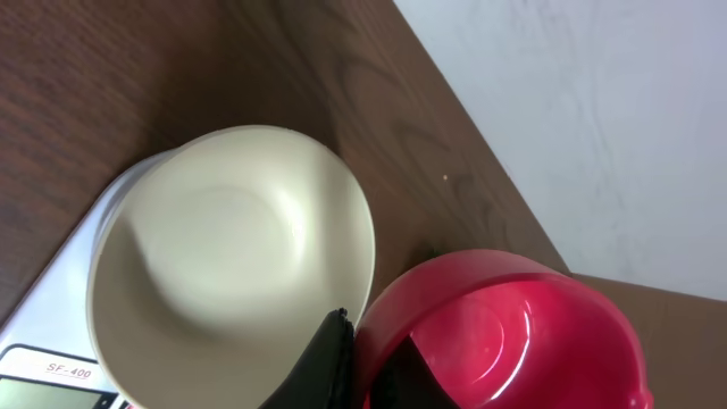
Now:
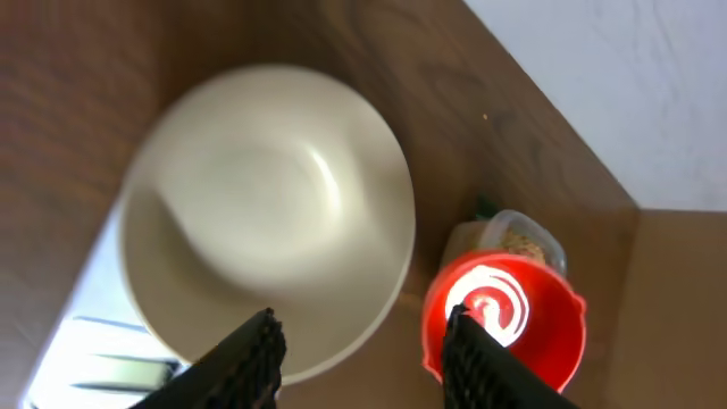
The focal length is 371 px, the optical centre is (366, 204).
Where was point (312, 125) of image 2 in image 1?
[289, 178]
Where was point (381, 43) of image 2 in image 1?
[361, 100]
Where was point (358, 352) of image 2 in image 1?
hidden
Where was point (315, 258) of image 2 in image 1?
[270, 299]
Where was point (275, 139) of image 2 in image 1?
[251, 183]
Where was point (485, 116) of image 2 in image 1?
[445, 177]
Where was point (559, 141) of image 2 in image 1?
[508, 206]
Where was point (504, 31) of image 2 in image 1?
[472, 104]
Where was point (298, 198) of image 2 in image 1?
[263, 240]
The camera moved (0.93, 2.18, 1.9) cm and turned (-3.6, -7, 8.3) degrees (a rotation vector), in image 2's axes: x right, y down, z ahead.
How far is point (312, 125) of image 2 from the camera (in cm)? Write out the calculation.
In image 1: (289, 178)
Lens distortion: small
With the camera's turn undone = (289, 178) rotated by (3.6, 7, -8.3) degrees = (330, 163)
Shift in y = 163 - 125 = 38 px
Pixels from centre = 163 - 204 = -41 px
Depth = (focal length * move down - pixels from centre * move ahead) / shift = (371 * 2.18 - (-41) * 1.9) / 38 = (808.78 - (-77.9)) / 38 = 886.68 / 38 = 23.3 cm
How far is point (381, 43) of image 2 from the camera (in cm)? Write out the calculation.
In image 1: (361, 100)
Lens distortion: small
With the camera's turn undone = (361, 100) rotated by (3.6, 7, -8.3) degrees = (390, 73)
Shift in y = 73 - 43 = 30 px
Pixels from centre = 73 - 204 = -131 px
Depth = (focal length * move down - pixels from centre * move ahead) / shift = (371 * 2.18 - (-131) * 1.9) / 30 = (808.78 - (-248.9)) / 30 = 1057.68 / 30 = 35.3 cm
